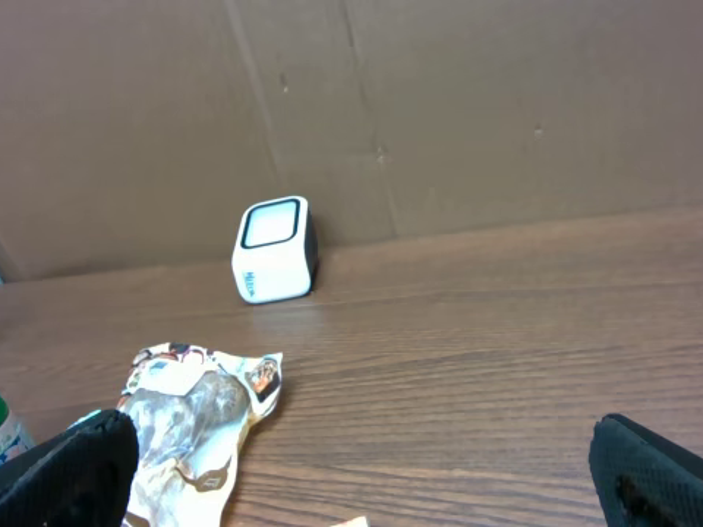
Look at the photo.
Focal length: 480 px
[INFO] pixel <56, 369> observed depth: 55.2 centimetres
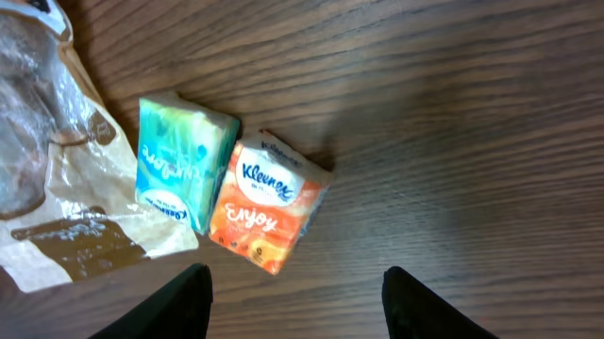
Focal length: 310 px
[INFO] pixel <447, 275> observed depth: 18.2 centimetres
